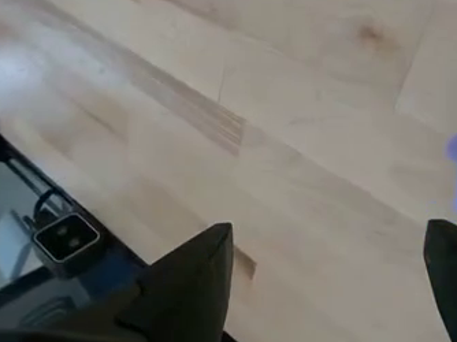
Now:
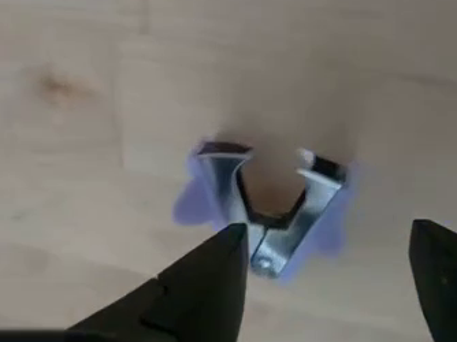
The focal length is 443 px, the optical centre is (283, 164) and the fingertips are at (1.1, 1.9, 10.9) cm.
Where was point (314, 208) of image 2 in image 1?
out of view
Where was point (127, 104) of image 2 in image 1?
[422, 61]
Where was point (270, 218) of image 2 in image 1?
out of view
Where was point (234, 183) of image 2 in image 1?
out of view
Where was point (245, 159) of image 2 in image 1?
out of view
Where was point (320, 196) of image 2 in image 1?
out of view
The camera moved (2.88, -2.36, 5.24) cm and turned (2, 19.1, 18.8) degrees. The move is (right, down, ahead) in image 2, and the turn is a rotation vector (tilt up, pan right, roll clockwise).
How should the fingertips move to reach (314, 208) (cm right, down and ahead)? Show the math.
In image 1: out of view, so can't triangulate
Depth ≈ 12.5 cm
Right of the camera = (x - centre x) · depth / focal length = (314 - 283) · 12.5 / 443 = 0.9 cm
Down from the camera = (y - centre y) · depth / focal length = (208 - 164) · 12.5 / 443 = 1.2 cm
From the fingertips = (right, down, depth) - fingertips = (0.9, 1.2, 12.5) - (1.1, 1.9, 10.9) = (-0.2, -0.7, 1.6) cm
Between the fingers? no
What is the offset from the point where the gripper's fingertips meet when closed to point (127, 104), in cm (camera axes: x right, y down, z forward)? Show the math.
In image 1: (422, 61)
Lens distortion: small
Corrected for the turn = (422, 61) rotated by (-2, -19.1, -18.8) degrees = (236, 66)
Parallax in x = 236 - 127 = 109 px
Pixels from centre = 236 - 283 = -47 px
Depth = (focal length · move right - pixels from centre · move ahead) / parallax = (443 · 2.88 - (-47) · 5.24) / 109 = (1275.84 - (-246.28)) / 109 = 1522.12 / 109 = 14.0 cm
Right of the camera = (x - centre x) · depth / focal length = (127 - 283) · 14.0 / 443 = -4.9 cm
Down from the camera = (y - centre y) · depth / focal length = (104 - 164) · 14.0 / 443 = -1.9 cm
From the fingertips = (right, down, depth) - fingertips = (-4.9, -1.9, 14.0) - (1.1, 1.9, 10.9) = (-6.0, -3.8, 3.1) cm
Between the fingers? no
